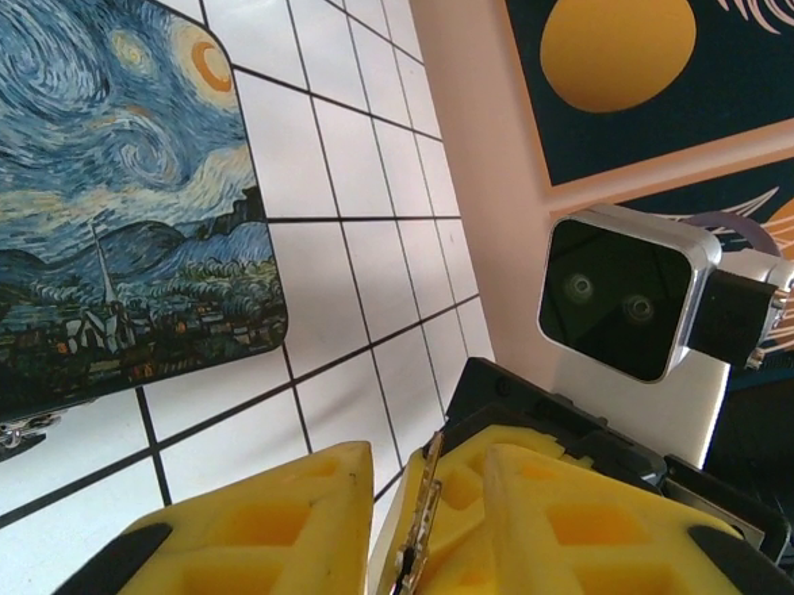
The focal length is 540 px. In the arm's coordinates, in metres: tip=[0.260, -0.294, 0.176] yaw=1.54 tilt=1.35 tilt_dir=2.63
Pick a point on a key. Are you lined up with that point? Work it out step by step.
Key: at (426, 506)
Going straight down, the gripper lands: left of the picture
Gap right in the picture ≈ 0.028 m
Gap up in the picture ≈ -0.001 m
Picture right, in the arm's axes = (cos(yaw), sin(yaw)) = (cos(1.54), sin(1.54)) = (0.031, 1.000)
Picture up, in the arm's axes = (-sin(yaw), cos(yaw)) = (-1.000, 0.031)
Move = gap right × picture right + gap up × picture up = 0.028 × (0.031, 1.000) + (-0.001) × (-1.000, 0.031) = (0.002, 0.028) m
Target = tip + move = (0.260, -0.294) + (0.002, 0.028) = (0.262, -0.266) m
Length of the move = √(0.002² + 0.028²) = 0.028 m
Lined up (within 0.02 m)? 0.028 ≥ 0.02, so no
